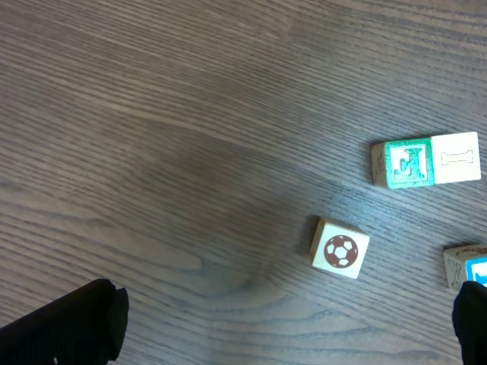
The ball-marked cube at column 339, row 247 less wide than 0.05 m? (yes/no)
Yes.

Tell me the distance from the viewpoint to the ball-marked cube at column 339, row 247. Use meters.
0.211 m.

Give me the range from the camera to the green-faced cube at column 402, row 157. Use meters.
0.209 m.

